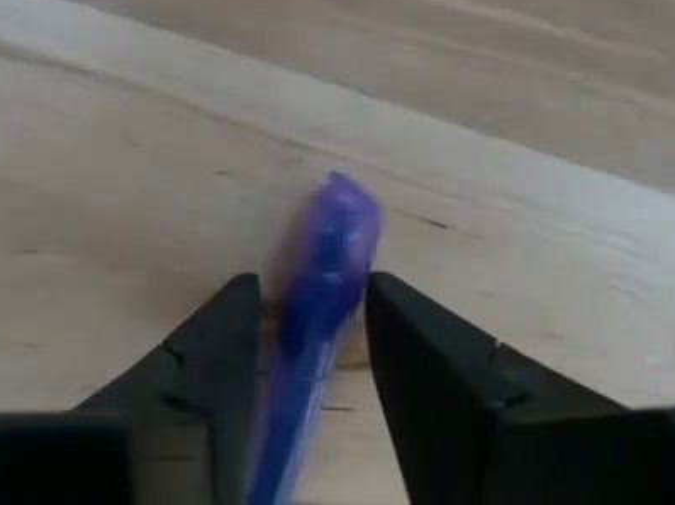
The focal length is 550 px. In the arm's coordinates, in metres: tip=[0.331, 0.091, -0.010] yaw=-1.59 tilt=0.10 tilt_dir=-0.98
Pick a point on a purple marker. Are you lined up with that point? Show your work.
Purple marker: at (333, 227)
Spot straight below the gripper: (318, 294)
Offset right in the image ≈ 0.002 m
Offset up in the image ≈ 0.016 m
Image right, in the arm's axes = (cos(yaw), sin(yaw)) = (cos(-1.59), sin(-1.59)) = (-0.019, -1.000)
Image up, in the arm's axes = (-sin(yaw), cos(yaw)) = (1.000, -0.019)
Move = offset right * image right + offset up * image up = 0.002 * (-0.019, -1.000) + 0.016 * (1.000, -0.019) = (0.016, -0.002) m
Goal = tip + move = (0.331, 0.091) + (0.016, -0.002) = (0.347, 0.089) m
Length of the move = sqrt(0.016^2 + (-0.002)^2) = 0.016 m
Lined up (within 0.02 m)? 0.016 < 0.02, so yes
